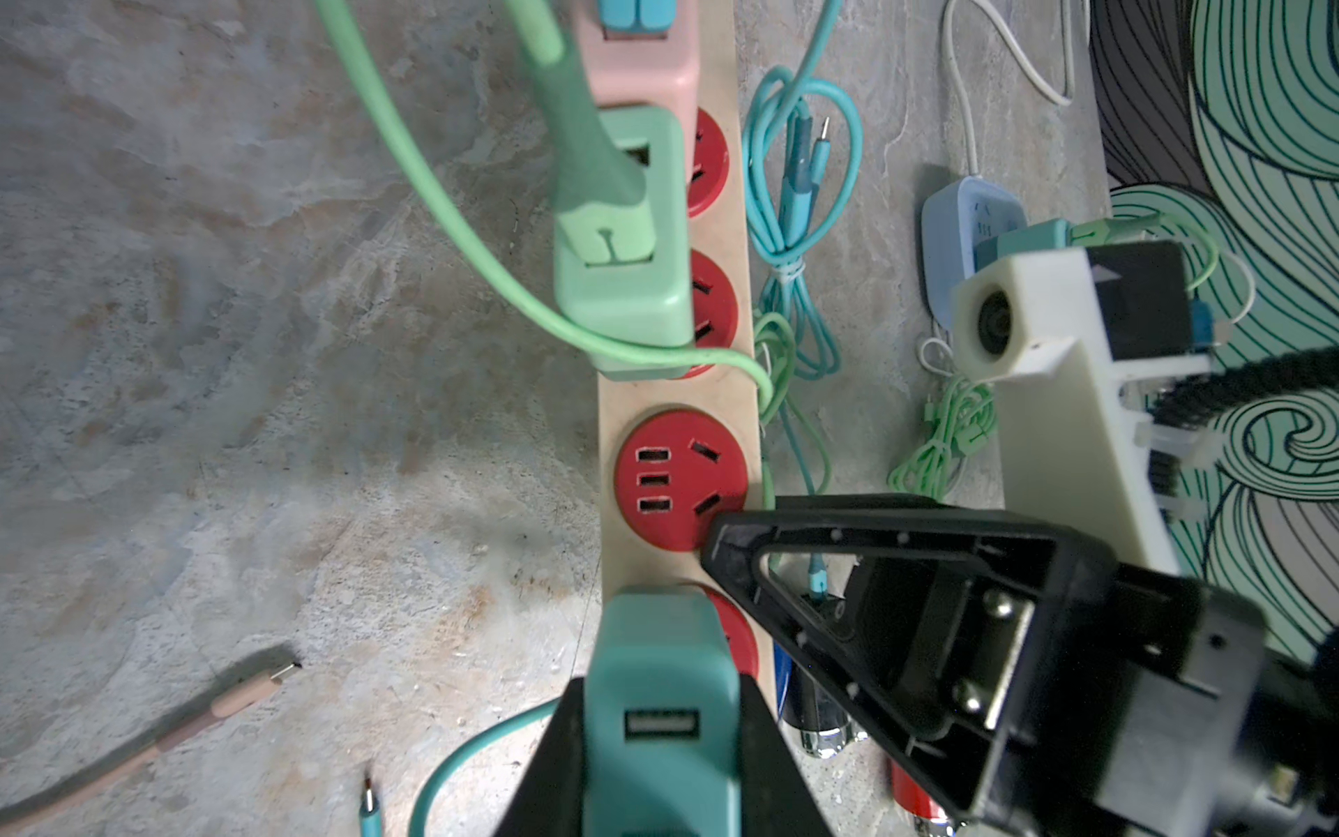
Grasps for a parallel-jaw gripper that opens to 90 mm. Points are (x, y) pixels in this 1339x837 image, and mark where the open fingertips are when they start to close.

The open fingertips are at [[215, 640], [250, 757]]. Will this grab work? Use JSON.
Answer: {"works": true}

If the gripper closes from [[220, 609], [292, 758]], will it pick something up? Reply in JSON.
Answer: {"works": true}

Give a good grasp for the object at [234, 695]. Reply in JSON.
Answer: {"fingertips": [[216, 652], [261, 736]]}

